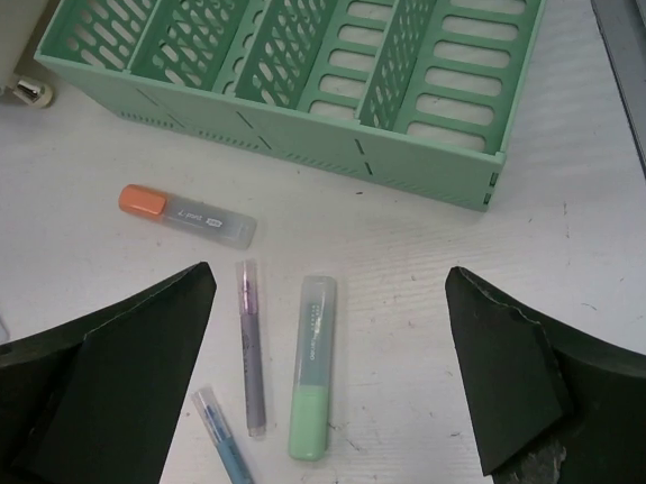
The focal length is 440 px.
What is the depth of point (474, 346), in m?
0.120
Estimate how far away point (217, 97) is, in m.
0.266
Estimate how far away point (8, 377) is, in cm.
6.1
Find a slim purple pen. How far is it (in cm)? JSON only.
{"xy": [252, 345], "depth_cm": 31.1}
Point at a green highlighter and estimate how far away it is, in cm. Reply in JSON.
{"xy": [311, 367], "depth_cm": 29.1}
